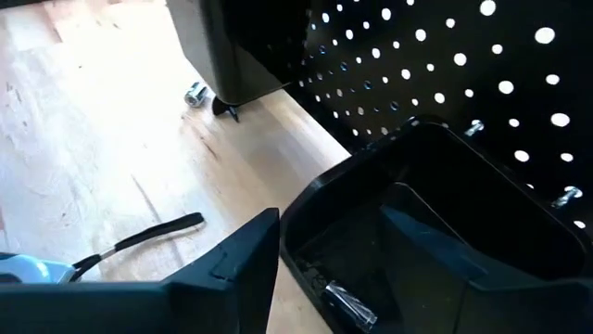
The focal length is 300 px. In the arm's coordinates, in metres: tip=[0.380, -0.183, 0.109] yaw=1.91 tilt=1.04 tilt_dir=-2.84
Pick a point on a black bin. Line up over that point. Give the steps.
Black bin: pixel (408, 223)
Spot straight below the gripper: (313, 275)
Error right in the image ≈ 0.020 m
Error up in the image ≈ -0.011 m (as if seen from straight overhead; perspective puts the point's pixel above the landing spot)
Image right, in the arm's axes = (cos(yaw), sin(yaw)) = (cos(1.91), sin(1.91)) = (-0.333, 0.943)
Image up, in the arm's axes = (-sin(yaw), cos(yaw)) = (-0.943, -0.333)
Move = error right * image right + error up * image up = 0.020 * (-0.333, 0.943) + (-0.011) * (-0.943, -0.333) = (0.004, 0.023) m
New position = tip + move = (0.380, -0.183) + (0.004, 0.023) = (0.384, -0.160) m
Length of the move = sqrt(0.004^2 + 0.023^2) = 0.023 m
Already lined up (within 0.02 m)? 0.023 >= 0.02, so no
